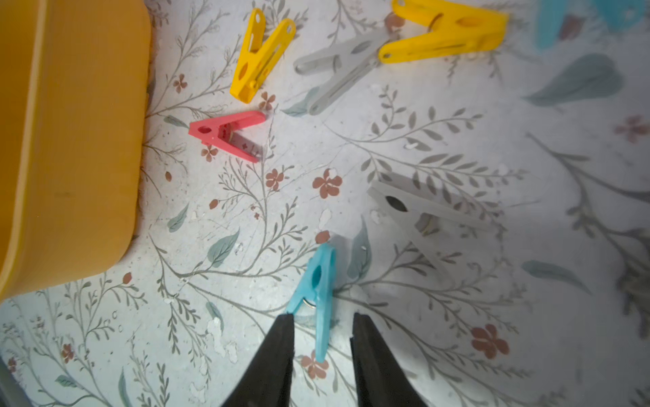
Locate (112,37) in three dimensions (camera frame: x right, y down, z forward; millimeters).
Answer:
(-140, -101, 152)

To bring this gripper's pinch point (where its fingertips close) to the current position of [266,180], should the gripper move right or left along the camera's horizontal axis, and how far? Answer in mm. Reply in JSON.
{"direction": "left", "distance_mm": 37}

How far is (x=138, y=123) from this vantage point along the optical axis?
176 millimetres

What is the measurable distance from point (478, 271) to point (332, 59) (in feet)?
0.425

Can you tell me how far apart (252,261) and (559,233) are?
158 millimetres

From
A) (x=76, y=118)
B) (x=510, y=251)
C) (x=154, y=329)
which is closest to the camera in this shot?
(x=510, y=251)

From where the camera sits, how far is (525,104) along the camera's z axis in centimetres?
10.6

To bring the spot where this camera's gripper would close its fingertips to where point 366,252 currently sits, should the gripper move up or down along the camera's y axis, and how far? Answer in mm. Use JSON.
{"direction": "up", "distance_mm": 24}

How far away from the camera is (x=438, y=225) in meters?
0.115

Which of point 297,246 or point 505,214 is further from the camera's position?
point 297,246

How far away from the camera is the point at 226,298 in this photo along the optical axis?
152 millimetres

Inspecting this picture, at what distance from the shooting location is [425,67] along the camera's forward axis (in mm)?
122

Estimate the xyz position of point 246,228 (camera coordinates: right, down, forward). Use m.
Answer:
(-0.050, 0.017, 0.151)

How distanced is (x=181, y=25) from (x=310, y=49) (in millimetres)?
121

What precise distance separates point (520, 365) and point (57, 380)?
0.349 meters

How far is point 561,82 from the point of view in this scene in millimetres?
103

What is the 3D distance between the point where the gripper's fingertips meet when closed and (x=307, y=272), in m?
0.032

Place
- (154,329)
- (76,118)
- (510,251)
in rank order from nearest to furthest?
(510,251)
(76,118)
(154,329)

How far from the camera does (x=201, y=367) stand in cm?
15.4

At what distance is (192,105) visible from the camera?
17.4cm

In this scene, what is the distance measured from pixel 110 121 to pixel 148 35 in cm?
8.2

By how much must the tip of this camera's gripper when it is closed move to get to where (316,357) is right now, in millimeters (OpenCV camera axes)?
(-3, 30, 30)

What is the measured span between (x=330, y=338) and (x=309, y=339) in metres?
0.013

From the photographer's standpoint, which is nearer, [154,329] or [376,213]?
[376,213]

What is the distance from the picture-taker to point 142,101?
0.590 feet

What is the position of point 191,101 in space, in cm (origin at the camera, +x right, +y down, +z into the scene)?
(-10.0, -7.1, 17.5)

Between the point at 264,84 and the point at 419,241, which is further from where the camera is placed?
the point at 264,84
